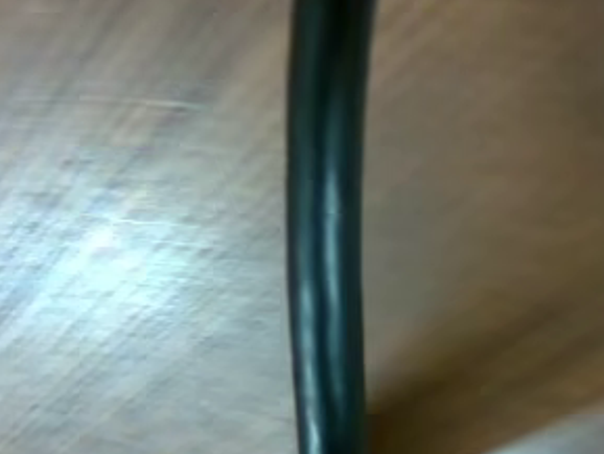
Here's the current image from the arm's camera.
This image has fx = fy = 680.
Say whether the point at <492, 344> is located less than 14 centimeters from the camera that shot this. yes
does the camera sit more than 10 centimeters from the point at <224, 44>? no
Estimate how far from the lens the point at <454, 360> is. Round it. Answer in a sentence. From where the picture was taken, the point at <454, 360> is about 8 centimeters away.
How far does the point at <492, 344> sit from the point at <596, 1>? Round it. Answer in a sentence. The 3D distance between the point at <596, 1> and the point at <492, 344> comes to 4 centimeters.
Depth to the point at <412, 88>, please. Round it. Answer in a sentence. The distance between the lens and the point at <412, 88> is 7 centimeters.
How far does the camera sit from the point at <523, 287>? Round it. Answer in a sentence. The depth at the point at <523, 287> is 7 centimeters.
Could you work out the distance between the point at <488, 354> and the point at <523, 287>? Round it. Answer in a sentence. The vector from the point at <488, 354> to the point at <523, 287> has a length of 1 centimeter.
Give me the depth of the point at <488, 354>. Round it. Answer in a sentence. The camera sees the point at <488, 354> at a depth of 8 centimeters.
